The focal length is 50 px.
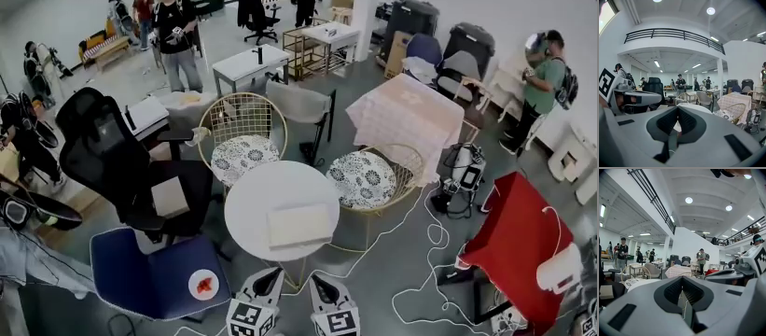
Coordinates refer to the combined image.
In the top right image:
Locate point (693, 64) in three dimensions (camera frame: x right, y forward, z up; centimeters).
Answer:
(99.8, 437.7, 177.1)

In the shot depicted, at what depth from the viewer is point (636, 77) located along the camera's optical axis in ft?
10.140

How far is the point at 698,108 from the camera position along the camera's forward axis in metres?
0.622

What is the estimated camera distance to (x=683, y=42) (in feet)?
5.525

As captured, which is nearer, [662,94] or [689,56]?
[662,94]

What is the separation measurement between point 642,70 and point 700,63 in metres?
5.471

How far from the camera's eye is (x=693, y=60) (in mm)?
3459

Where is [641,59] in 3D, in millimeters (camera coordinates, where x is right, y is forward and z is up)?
(-2814, 2601, 1656)

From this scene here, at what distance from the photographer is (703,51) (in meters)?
1.995

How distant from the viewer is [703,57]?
302.6 cm

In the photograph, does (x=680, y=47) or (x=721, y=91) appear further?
(x=721, y=91)

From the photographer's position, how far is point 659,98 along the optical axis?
0.131m

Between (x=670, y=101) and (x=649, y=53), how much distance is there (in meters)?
2.712

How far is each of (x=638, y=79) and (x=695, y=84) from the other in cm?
500.3

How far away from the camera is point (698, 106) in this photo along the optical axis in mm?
674

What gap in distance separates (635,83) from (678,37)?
431.6cm

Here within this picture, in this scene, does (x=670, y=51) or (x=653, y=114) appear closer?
(x=653, y=114)
